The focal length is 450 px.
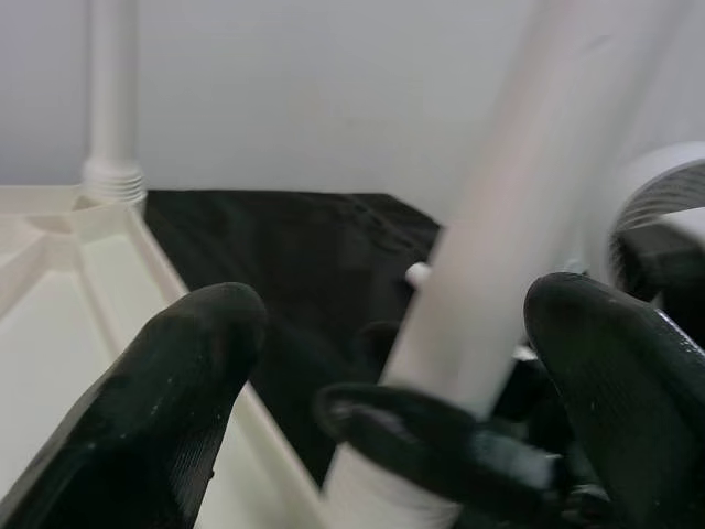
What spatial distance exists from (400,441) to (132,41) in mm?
409

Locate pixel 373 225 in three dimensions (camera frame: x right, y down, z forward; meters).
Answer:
(0.021, -0.052, 0.605)

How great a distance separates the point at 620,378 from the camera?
7.1 cm

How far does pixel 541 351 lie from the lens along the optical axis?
94 millimetres

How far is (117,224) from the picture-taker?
383 mm

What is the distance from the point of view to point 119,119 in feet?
1.331

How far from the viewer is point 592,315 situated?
81 millimetres

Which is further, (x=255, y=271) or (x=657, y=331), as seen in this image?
(x=255, y=271)

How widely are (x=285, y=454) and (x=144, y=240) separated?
0.223 meters

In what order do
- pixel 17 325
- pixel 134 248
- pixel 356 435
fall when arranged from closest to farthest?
pixel 356 435 → pixel 17 325 → pixel 134 248

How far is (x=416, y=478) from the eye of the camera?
136mm

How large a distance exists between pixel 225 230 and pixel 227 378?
0.410 metres

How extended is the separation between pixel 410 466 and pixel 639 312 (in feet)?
0.282

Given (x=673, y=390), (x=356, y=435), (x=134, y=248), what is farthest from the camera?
(x=134, y=248)

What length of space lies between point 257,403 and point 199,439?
0.200 m

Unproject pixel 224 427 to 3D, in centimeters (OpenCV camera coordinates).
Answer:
(-2.4, 2.9, 7.9)

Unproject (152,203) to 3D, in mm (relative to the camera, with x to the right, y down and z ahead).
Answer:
(-217, -63, 467)

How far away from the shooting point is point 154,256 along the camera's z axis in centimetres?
35.0

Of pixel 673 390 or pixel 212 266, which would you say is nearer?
pixel 673 390

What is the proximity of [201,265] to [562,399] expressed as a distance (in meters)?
0.359

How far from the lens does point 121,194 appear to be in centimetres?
40.6

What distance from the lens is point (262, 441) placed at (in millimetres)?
241

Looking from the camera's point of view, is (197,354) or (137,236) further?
(137,236)
